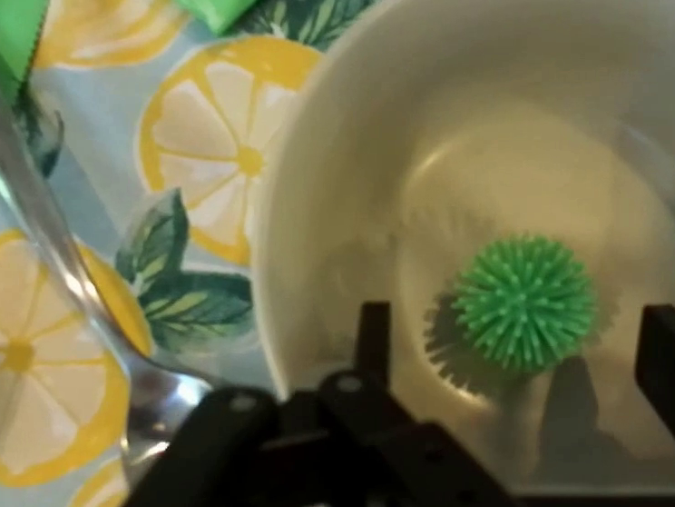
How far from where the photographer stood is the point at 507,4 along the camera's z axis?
0.17 metres

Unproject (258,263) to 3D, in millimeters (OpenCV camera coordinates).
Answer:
(-17, 2, 150)

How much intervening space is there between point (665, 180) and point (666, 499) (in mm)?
130

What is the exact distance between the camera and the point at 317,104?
0.515ft

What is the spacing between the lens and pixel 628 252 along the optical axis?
0.20m

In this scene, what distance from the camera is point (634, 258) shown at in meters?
0.20

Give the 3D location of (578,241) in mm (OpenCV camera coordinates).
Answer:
(74, -4, 200)

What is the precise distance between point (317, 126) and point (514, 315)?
0.07 meters

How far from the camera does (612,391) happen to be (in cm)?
19.2

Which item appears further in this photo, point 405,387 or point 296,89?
point 296,89

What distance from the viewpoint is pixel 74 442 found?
0.22 m

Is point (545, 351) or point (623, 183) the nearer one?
point (545, 351)

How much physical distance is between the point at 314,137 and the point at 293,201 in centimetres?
1.6

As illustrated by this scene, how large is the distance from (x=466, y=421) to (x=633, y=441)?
0.160ft

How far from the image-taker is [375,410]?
4.46 inches

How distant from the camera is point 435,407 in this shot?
0.20 metres

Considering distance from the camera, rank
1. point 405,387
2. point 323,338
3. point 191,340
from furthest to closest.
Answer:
1. point 191,340
2. point 405,387
3. point 323,338

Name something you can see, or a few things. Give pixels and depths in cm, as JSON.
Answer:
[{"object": "metal utensil", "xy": [44, 219], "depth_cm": 21.5}, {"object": "green spiky ball", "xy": [527, 304], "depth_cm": 17.4}]
